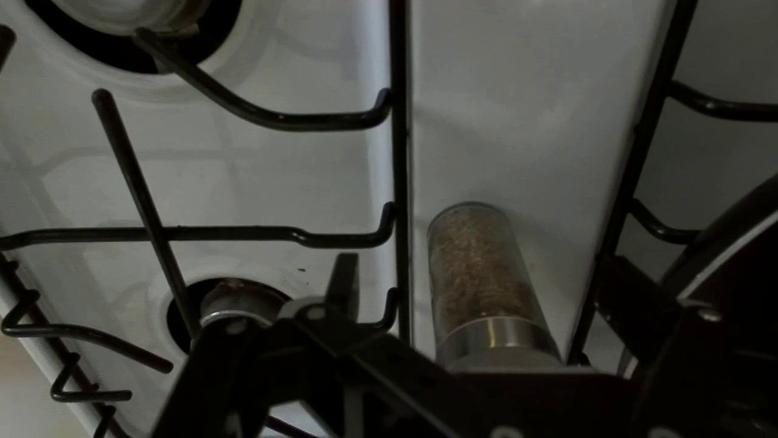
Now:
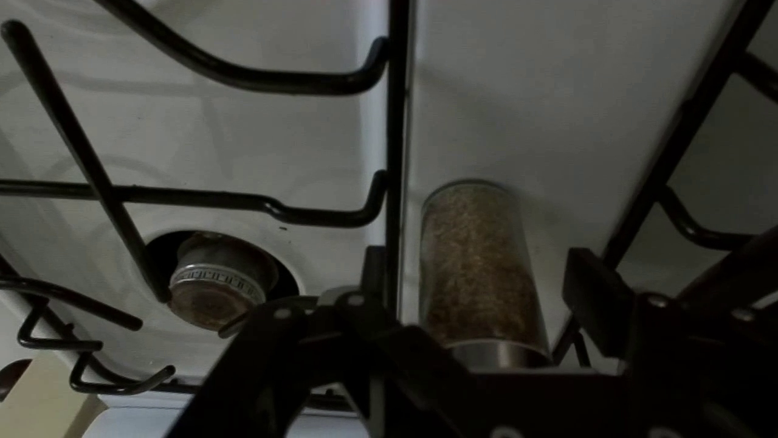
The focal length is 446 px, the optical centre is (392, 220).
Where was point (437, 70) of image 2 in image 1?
[432, 111]
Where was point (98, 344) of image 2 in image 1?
[127, 394]
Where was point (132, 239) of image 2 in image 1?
[175, 278]
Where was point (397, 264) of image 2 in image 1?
[408, 292]
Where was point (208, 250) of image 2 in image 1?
[231, 299]
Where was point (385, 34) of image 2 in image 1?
[388, 86]
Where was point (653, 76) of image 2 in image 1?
[604, 104]
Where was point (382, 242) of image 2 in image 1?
[392, 273]
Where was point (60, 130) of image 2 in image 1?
[126, 176]
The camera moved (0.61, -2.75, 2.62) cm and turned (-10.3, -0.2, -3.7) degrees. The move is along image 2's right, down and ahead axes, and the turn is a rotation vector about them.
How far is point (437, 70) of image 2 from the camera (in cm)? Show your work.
Match in image 1: (432, 111)
Lens distortion: small
Corrected for the turn = (432, 111) rotated by (10.3, 0.2, 3.7) degrees = (446, 24)
Shift in y = 24 - 70 = -46 px
Pixels from centre = 24 - 220 = -196 px
Depth = (focal length * move down - pixels from centre * move ahead) / shift = (446 * (-2.75) - (-196) * 2.62) / (-46) = (-1226.5 - (-513.52)) / (-46) = -712.98 / (-46) = 15.5 cm
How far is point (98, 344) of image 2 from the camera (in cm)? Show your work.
Match in image 1: (127, 394)
Lens distortion: small
Corrected for the turn = (127, 394) rotated by (10.3, 0.2, 3.7) degrees = (134, 290)
Shift in y = 290 - 344 = -54 px
Pixels from centre = 290 - 220 = 70 px
Depth = (focal length * move down - pixels from centre * move ahead) / shift = (446 * (-2.75) - 70 * 2.62) / (-54) = (-1226.5 - 183.4) / (-54) = -1409.9 / (-54) = 26.1 cm
